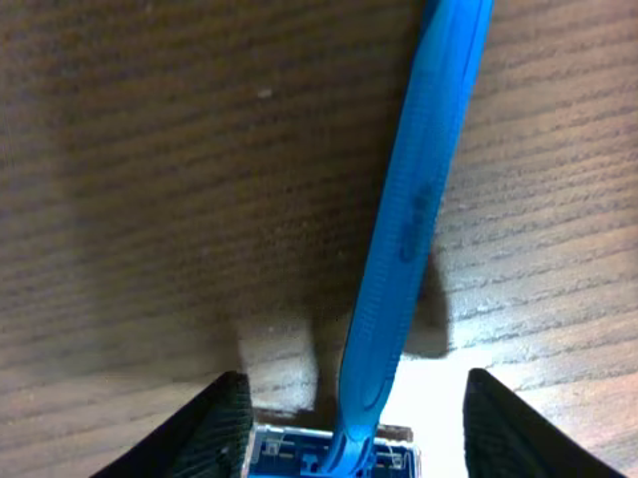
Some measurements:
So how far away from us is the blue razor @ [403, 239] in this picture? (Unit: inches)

It's 3.0 in away.

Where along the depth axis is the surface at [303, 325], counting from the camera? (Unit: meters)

Around 0.098 m.

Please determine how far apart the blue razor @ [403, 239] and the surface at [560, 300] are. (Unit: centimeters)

They're about 4.9 cm apart.

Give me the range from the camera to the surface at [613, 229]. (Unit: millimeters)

It's 94 mm away.

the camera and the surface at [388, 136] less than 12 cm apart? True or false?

true

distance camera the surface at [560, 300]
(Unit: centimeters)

Estimated at 9.8 cm.

